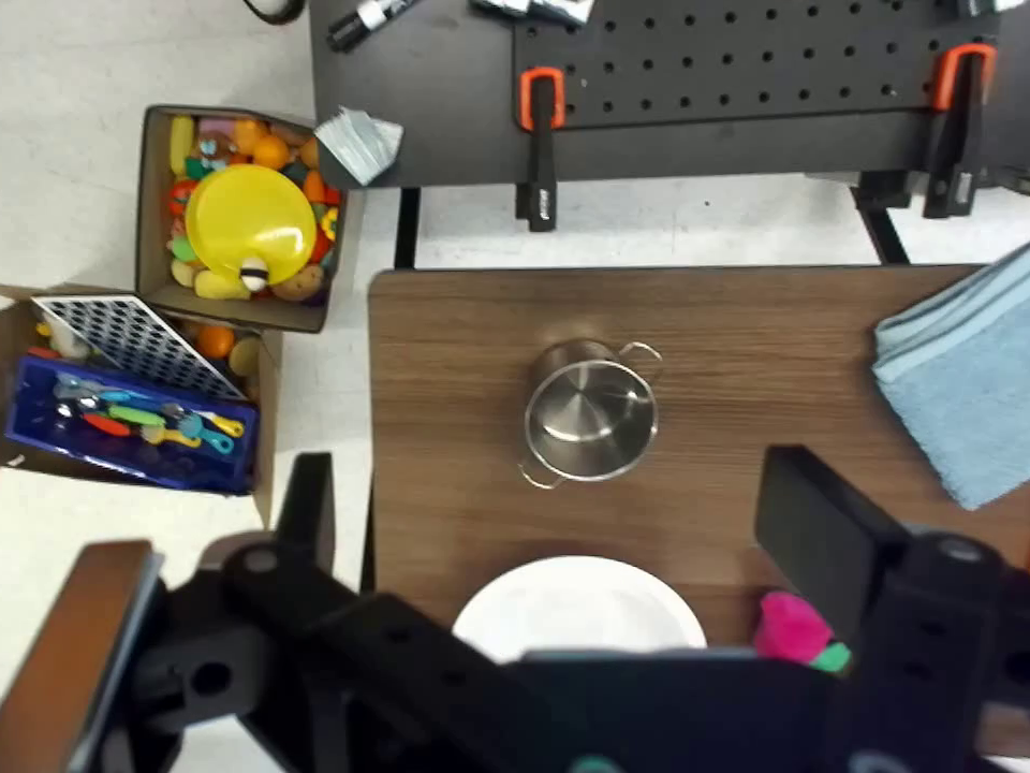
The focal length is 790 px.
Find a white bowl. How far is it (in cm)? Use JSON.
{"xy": [579, 600], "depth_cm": 68.6}
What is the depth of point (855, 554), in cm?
12.8
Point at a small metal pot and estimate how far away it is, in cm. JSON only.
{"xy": [592, 419], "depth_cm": 65.3}
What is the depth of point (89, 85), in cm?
146.9
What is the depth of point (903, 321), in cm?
61.0
